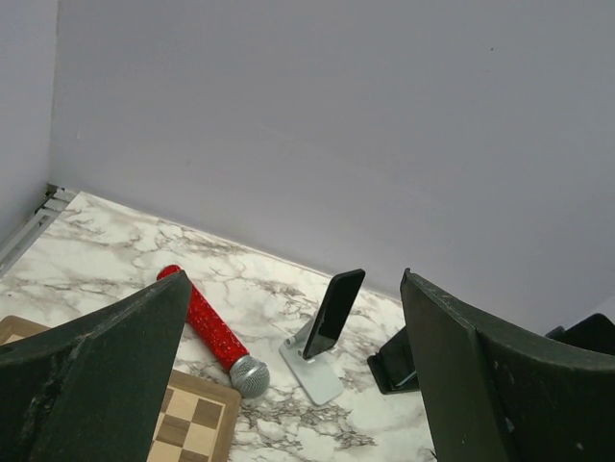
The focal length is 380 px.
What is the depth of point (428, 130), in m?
0.623
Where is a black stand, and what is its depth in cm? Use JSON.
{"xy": [391, 365], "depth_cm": 64.3}
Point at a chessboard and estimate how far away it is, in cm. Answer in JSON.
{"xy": [197, 418], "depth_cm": 43.8}
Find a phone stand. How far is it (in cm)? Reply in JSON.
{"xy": [314, 374], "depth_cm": 58.4}
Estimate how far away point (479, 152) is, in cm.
64.9
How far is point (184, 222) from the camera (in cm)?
72.0
